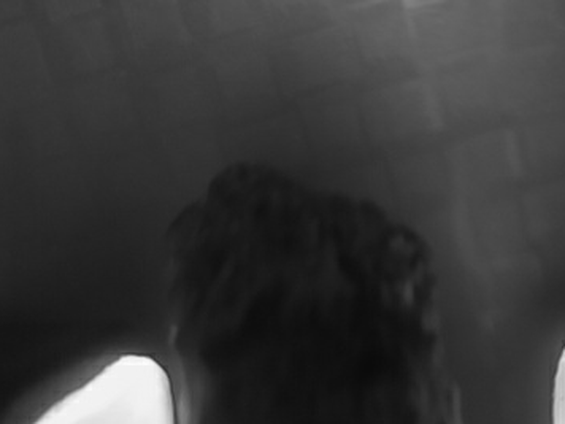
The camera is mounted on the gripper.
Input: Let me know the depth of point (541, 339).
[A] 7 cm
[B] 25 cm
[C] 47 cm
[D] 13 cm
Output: [A]
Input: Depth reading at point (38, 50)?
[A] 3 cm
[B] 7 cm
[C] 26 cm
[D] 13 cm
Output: [B]
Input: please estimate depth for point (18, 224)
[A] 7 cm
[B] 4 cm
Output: [A]
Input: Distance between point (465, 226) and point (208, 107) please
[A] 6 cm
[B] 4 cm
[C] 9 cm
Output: [B]
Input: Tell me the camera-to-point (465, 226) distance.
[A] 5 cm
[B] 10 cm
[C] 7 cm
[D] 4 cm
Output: [C]
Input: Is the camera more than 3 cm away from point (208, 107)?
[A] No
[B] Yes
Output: [B]
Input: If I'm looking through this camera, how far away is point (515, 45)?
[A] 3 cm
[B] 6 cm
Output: [B]
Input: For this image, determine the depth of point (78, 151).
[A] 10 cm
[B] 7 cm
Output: [B]
